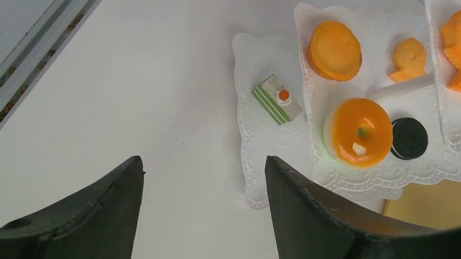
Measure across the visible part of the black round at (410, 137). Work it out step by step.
Physical size: about 4.6 cm
Endpoints: (409, 160), (411, 118)
Size in pixels = sqrt((411 - 409)^2 + (160 - 118)^2) = 42 px
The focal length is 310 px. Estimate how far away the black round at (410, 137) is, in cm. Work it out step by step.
Depth = focal length * physical size / size in pixels = 310 * 4.6 / 42 = 34.0 cm
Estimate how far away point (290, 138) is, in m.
0.447
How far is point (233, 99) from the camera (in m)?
0.446
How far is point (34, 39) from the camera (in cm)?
43.2
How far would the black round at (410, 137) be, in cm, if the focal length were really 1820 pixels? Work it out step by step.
Depth = focal length * physical size / size in pixels = 1820 * 4.6 / 42 = 199.3 cm
